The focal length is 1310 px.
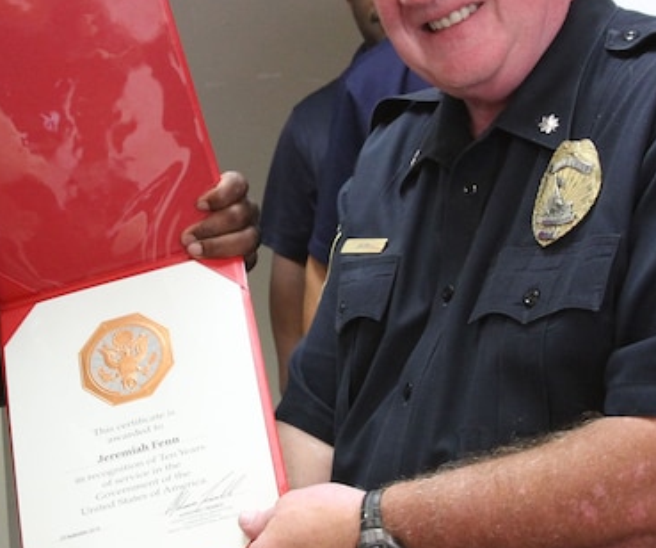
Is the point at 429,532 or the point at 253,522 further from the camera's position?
the point at 253,522

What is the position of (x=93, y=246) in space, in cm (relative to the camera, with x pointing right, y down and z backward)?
(-25, -3, -140)

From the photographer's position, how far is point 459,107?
4.52 ft

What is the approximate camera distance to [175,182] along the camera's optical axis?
55.6 inches

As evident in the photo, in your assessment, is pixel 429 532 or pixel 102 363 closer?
pixel 429 532

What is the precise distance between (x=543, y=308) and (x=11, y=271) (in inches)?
23.2

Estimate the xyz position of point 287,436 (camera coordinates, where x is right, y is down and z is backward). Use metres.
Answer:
(-0.05, 0.18, -1.45)

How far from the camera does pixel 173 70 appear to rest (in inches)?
53.7

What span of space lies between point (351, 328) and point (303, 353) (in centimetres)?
13

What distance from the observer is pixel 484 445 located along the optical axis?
1.17 metres

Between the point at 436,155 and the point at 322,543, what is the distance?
1.36 ft

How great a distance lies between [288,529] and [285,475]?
0.12 metres

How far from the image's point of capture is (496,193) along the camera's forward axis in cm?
125

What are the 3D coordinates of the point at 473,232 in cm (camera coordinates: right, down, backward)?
(14, -4, -128)

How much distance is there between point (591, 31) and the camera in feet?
4.15

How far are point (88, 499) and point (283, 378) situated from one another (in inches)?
64.8

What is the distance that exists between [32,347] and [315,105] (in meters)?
1.58

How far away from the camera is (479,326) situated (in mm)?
1197

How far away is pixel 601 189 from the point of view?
3.77ft

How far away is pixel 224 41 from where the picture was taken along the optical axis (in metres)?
3.46

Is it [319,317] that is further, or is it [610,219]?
[319,317]
